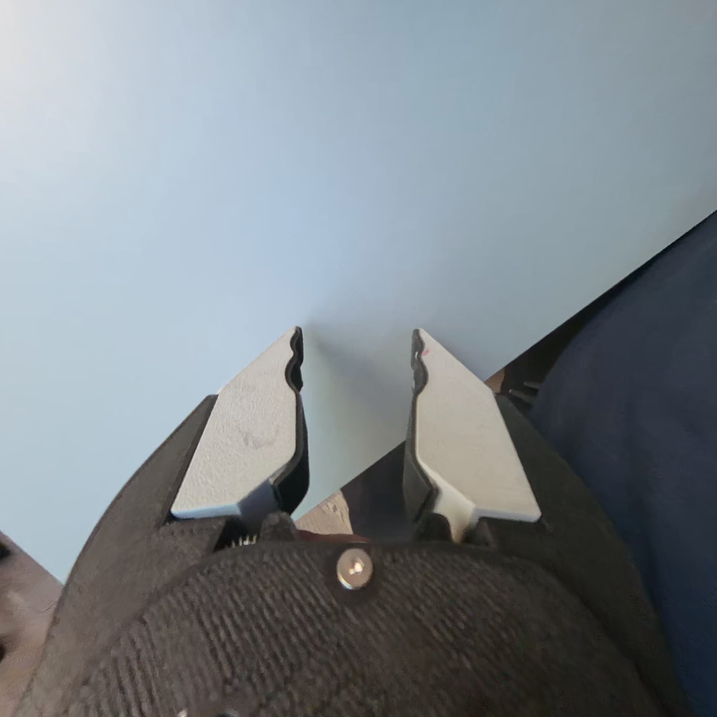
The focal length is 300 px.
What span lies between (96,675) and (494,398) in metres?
0.096

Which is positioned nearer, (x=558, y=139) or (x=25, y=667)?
(x=558, y=139)

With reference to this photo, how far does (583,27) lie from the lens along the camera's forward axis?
14.2 centimetres

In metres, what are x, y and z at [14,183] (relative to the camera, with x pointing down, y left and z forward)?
(-0.084, 0.165, 0.145)

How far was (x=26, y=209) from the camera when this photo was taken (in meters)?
0.147

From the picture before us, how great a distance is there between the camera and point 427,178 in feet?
0.497

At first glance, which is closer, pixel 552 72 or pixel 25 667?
pixel 552 72

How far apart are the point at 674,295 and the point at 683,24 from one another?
0.424 feet

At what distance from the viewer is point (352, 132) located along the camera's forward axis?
14.7cm

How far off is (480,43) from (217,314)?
0.183 m

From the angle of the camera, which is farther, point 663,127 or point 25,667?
point 25,667

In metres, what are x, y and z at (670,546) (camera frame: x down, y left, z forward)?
(0.065, -0.109, 0.105)

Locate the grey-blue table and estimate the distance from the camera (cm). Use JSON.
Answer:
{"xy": [271, 174], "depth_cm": 14.9}

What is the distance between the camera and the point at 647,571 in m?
0.109

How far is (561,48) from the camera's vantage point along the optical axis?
5.65 inches

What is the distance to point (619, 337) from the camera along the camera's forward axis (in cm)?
15.3

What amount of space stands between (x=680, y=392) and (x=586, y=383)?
3.7 cm

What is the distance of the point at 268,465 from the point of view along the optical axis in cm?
7.1
